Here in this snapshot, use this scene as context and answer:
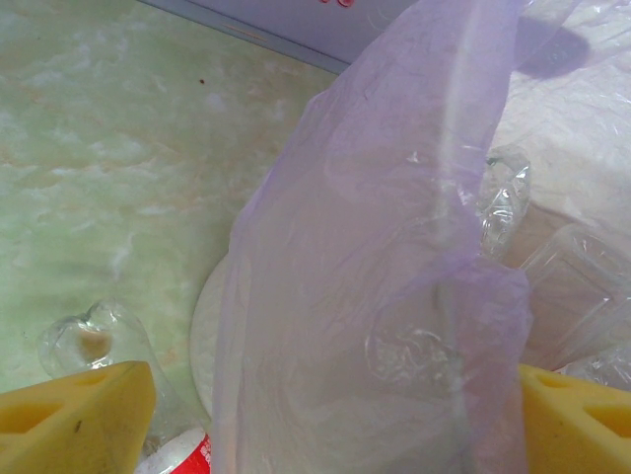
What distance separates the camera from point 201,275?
337 mm

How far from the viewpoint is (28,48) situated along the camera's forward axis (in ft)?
1.02

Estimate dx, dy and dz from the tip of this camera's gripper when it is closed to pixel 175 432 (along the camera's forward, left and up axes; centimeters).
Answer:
(20.4, 11.0, -12.2)

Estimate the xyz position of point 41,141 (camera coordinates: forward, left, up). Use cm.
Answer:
(30.1, 21.5, 7.5)

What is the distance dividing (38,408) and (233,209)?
30.1 centimetres

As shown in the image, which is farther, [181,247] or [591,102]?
[181,247]

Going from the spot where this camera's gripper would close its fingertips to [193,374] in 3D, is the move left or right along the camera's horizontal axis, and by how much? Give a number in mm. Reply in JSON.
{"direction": "left", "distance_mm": 100}

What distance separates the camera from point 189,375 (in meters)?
0.31

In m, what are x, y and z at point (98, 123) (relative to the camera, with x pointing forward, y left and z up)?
(0.325, 0.184, 0.095)

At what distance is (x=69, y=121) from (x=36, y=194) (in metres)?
0.07

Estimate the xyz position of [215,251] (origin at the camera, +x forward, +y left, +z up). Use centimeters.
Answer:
(34.7, 9.0, -1.3)

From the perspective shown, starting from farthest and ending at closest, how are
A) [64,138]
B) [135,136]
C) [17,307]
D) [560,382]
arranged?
[135,136]
[64,138]
[17,307]
[560,382]

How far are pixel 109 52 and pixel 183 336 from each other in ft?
0.85

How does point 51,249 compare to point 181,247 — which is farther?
point 181,247

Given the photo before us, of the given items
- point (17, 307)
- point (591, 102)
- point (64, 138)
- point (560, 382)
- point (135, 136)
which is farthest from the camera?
point (135, 136)

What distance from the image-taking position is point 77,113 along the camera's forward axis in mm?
319

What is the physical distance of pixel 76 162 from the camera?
0.31 metres

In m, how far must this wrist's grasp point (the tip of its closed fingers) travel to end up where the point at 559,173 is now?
0.22

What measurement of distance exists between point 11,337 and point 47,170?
0.13 meters

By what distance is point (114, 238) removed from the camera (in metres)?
0.31

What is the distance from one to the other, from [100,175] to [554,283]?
13.74 inches

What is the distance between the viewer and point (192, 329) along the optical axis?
0.32 meters

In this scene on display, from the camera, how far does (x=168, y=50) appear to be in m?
0.37

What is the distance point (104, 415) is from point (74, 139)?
1.006 ft

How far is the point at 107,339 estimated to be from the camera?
0.955 feet

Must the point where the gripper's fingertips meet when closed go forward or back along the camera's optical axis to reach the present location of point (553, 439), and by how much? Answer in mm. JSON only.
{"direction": "back", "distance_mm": 26}

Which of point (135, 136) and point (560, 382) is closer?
point (560, 382)
